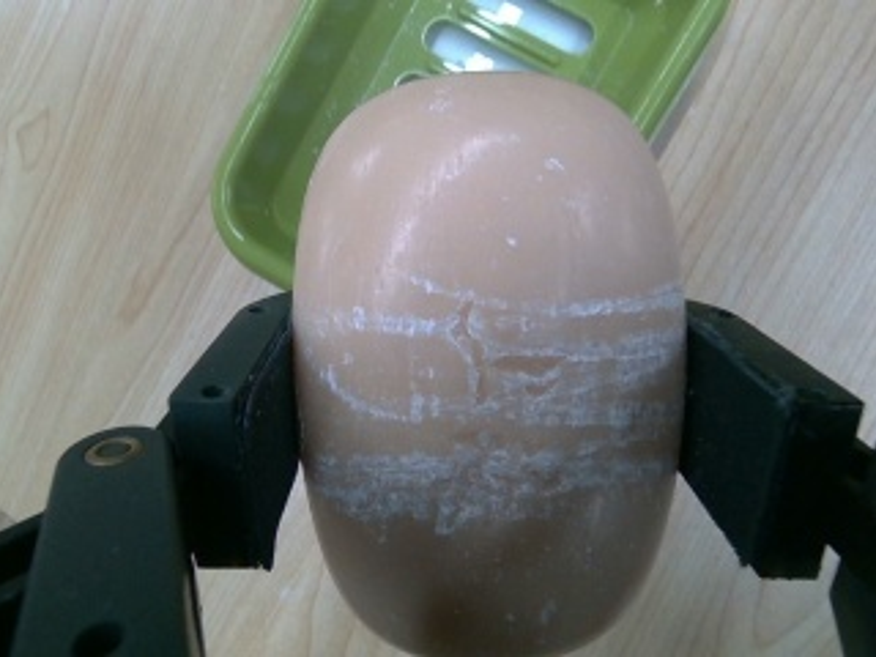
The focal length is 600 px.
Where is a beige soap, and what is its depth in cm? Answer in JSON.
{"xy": [488, 294], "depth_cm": 6.6}
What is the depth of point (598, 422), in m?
0.069
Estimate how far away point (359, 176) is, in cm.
7.0
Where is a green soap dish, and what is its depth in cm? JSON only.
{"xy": [625, 47], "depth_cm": 16.2}
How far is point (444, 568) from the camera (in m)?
0.072
